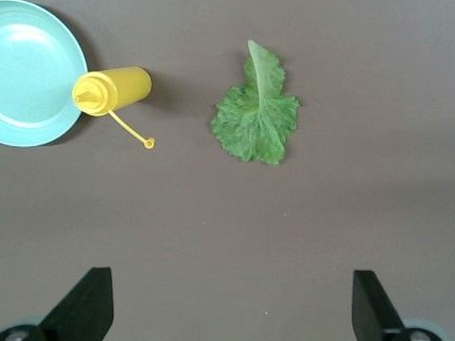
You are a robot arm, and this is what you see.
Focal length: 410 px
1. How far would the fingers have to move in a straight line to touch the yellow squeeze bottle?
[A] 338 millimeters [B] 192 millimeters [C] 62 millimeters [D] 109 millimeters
[A] 338 millimeters
